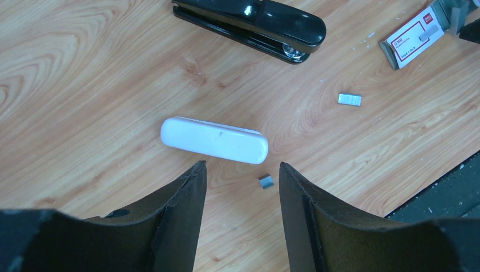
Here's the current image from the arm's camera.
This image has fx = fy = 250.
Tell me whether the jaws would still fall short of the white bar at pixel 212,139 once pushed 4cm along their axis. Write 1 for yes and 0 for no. 1
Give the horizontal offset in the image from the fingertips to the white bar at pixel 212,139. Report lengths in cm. 2.9 left
